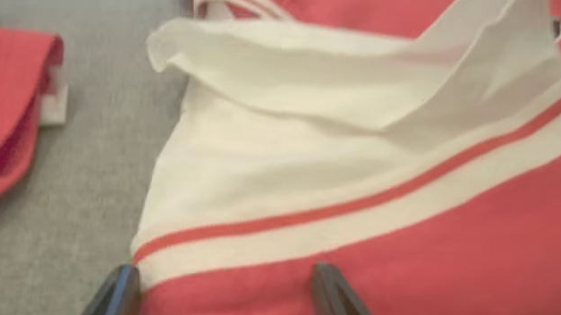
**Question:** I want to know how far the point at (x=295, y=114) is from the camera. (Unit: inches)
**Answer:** Maybe 5.6 inches.

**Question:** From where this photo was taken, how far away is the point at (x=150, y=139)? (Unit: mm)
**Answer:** Somewhere near 147 millimetres.

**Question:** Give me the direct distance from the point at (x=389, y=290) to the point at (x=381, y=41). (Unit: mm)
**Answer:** ~83 millimetres

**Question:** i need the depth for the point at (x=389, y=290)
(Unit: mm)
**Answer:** It's about 102 millimetres away.

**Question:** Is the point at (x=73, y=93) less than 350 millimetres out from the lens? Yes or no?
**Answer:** Yes.

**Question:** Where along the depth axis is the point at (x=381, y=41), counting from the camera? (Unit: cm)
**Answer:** About 15.2 centimetres.

